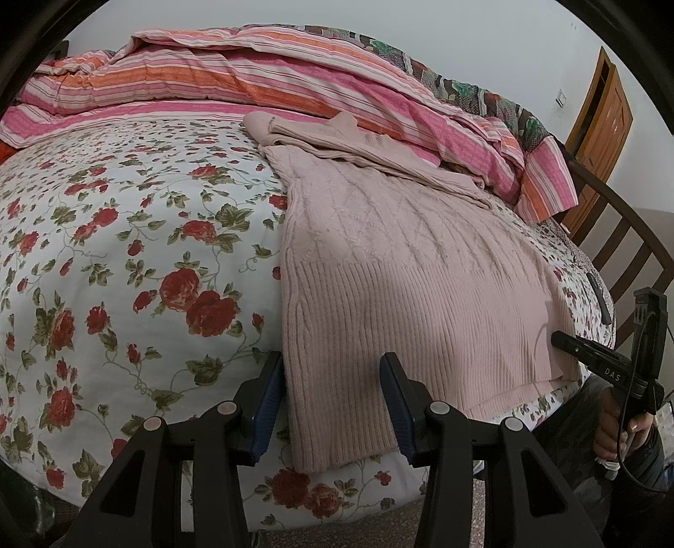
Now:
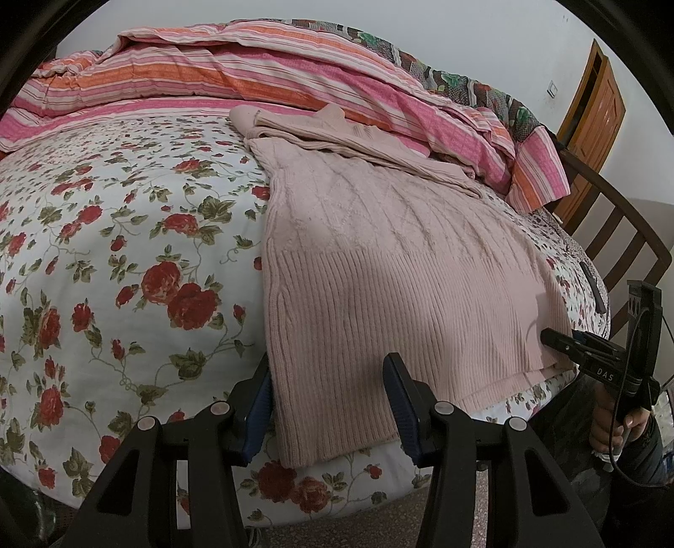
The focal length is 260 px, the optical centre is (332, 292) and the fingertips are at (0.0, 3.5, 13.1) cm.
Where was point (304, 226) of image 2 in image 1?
[323, 237]
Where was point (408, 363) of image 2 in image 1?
[418, 372]
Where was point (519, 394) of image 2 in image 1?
[525, 405]
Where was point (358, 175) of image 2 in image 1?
[372, 187]
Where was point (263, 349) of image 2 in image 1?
[279, 356]
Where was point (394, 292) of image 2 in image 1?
[408, 304]
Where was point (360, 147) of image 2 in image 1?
[373, 157]
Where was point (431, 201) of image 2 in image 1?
[443, 213]
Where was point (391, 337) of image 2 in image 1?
[404, 348]
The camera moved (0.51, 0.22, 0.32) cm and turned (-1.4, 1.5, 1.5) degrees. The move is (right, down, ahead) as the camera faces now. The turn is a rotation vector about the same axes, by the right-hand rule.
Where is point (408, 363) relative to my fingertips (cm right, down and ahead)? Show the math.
In image 1: (418, 372)
Lens distortion: small
With the camera's turn undone = (418, 372) rotated by (1.4, -1.5, -1.5) degrees = (412, 362)
Disparity in x = 412 - 408 = 4 px, too small to triangulate
Depth by eye ≈ 12.9 cm
Right of the camera ≈ 4.0 cm
Down from the camera ≈ 3.7 cm
From the fingertips = (right, down, depth) - fingertips = (4.0, 3.7, 12.9) - (0.0, 3.5, 13.1) = (4.0, 0.2, -0.2) cm
Between the fingers? maybe
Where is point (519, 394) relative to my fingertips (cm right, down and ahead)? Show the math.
In image 1: (525, 405)
Lens distortion: too large to triangulate
Depth by eye ≈ 16.3 cm
Right of the camera ≈ 15.6 cm
Down from the camera ≈ 8.5 cm
From the fingertips = (right, down, depth) - fingertips = (15.6, 8.5, 16.3) - (0.0, 3.5, 13.1) = (15.6, 5.0, 3.2) cm
Between the fingers? no
